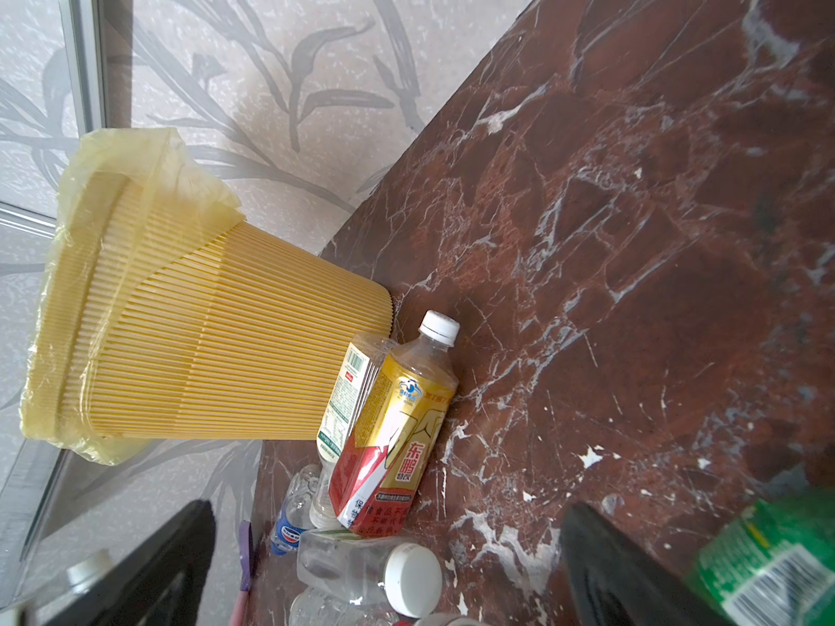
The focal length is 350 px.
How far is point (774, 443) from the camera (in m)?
0.147
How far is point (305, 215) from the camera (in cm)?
68.2
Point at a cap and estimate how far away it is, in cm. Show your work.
Location: (414, 577)
Endpoints: (384, 580), (442, 580)
Span in pixels = 442 - 384 = 58 px
Actual span ≈ 4.3 cm
Distance from the camera = focal length × actual span / span in pixels = 350 × 4.3 / 58 = 25.9 cm
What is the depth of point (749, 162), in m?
0.175
